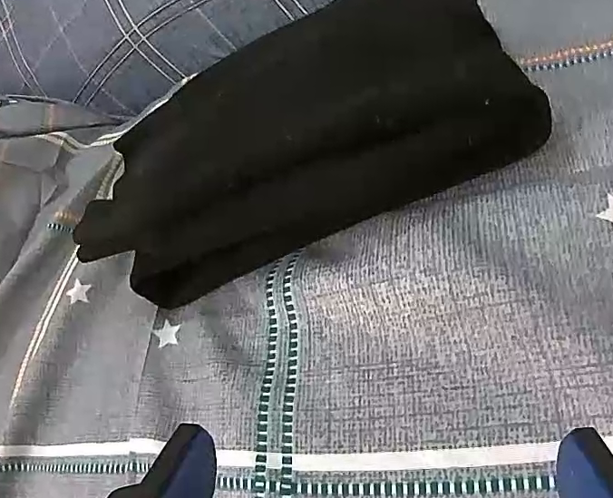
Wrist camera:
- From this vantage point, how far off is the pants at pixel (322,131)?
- about 220 mm
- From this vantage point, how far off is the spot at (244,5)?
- about 533 mm
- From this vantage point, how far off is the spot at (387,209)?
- about 231 mm
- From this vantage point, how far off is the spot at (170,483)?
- about 96 mm
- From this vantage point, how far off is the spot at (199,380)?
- about 244 mm
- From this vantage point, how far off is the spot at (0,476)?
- about 278 mm
